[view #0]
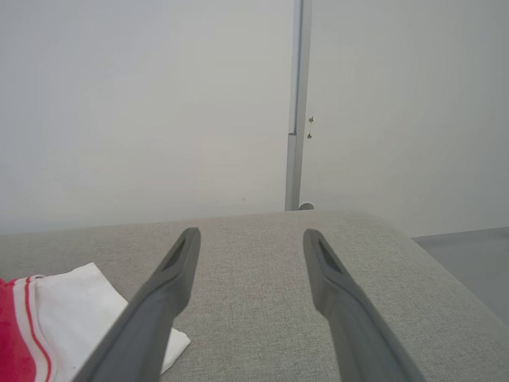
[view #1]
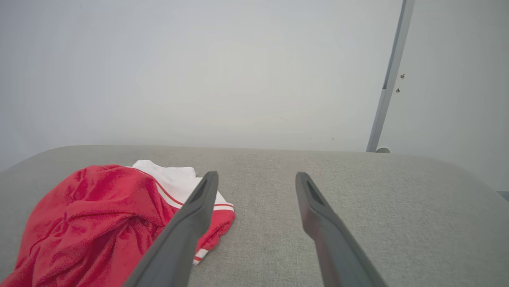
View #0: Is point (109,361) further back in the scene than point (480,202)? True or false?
False.
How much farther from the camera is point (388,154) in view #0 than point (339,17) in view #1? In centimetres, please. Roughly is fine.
27cm.
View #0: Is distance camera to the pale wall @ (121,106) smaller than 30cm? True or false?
False.
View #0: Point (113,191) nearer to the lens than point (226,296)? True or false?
False.
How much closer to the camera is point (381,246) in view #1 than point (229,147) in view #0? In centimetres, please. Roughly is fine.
34cm.
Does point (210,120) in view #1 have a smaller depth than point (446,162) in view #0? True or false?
True.
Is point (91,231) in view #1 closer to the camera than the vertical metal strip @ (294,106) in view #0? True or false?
True.
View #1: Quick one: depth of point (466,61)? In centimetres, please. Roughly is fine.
50cm.
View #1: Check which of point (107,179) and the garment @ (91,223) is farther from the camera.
Point (107,179).
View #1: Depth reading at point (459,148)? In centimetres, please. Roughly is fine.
61cm.
